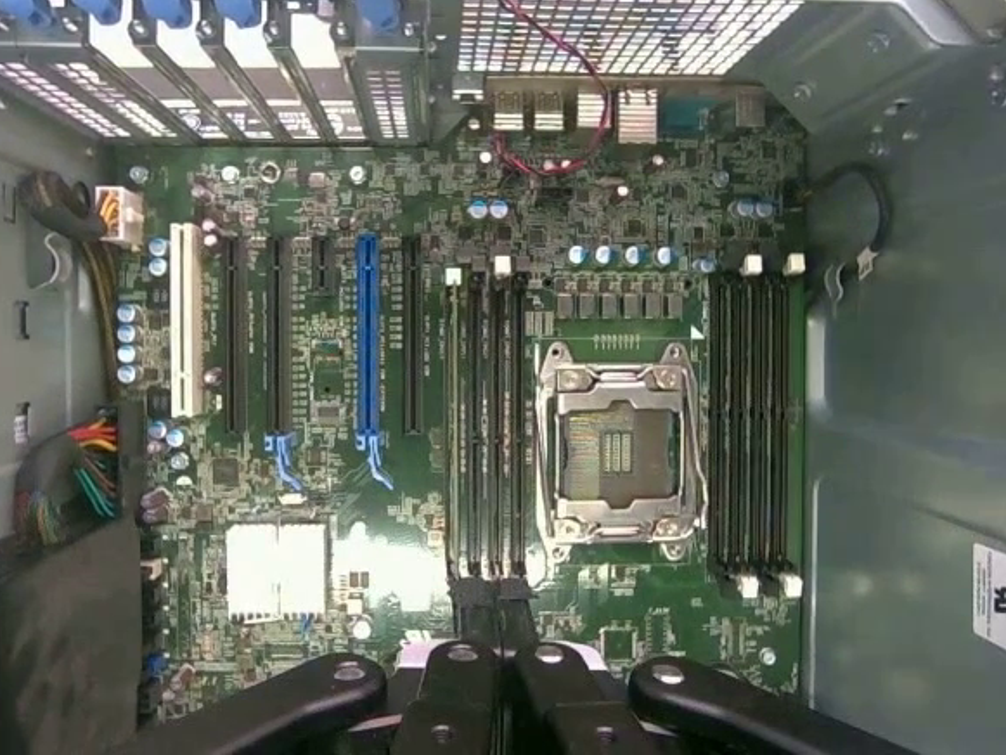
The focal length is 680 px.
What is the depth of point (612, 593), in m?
0.322
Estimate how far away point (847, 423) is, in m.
0.296
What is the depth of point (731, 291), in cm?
31.9
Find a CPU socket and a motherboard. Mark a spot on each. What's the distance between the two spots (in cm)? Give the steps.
CPU socket: pixel (619, 461), depth ≈ 31.8 cm
Motherboard: pixel (421, 369), depth ≈ 31.6 cm
Gap across the image ≈ 10.2 cm
Depth gap = 31.8 - 31.6 = 0.2 cm
Total distance = sqrt(gap across the image^2 + depth gap^2) = sqrt(10.2^2 + 0.2^2) = 10.2 cm
